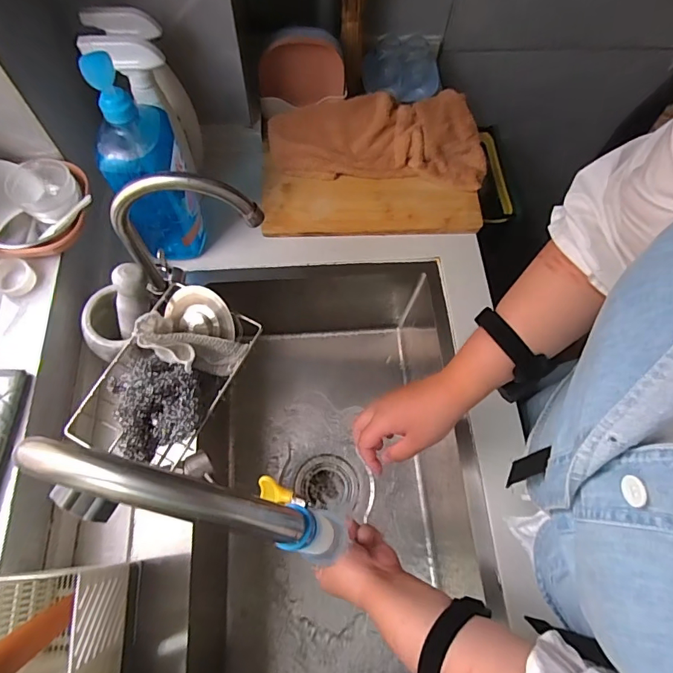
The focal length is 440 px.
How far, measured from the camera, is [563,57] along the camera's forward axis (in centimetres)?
99.1

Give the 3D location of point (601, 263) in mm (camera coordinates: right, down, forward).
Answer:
(229, -64, 387)

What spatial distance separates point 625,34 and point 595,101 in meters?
0.16

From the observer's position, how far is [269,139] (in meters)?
0.77

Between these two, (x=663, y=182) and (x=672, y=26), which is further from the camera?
(x=672, y=26)

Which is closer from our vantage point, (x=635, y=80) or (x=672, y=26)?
(x=672, y=26)

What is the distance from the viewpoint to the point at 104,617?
421mm

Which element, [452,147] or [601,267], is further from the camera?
[452,147]

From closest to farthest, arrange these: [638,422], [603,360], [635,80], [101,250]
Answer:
[638,422]
[603,360]
[101,250]
[635,80]

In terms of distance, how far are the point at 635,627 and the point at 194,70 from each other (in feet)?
2.72

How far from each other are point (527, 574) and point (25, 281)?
0.70 meters

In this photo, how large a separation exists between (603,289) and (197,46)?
0.66m

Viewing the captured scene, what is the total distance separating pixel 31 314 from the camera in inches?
21.87

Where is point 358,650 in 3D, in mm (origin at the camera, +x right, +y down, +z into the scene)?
(33, 475, 665)

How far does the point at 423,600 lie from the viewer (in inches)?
16.67

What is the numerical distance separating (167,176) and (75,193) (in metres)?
0.22

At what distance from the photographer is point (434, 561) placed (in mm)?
722

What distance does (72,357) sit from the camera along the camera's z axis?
589 mm

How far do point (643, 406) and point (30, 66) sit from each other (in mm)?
671

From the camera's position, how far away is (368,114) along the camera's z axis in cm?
79.1

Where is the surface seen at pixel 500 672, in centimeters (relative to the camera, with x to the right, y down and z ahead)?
(12.6, 25.9, 34.0)

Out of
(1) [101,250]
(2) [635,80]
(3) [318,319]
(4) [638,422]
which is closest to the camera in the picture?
(4) [638,422]

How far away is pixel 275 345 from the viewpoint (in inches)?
33.79
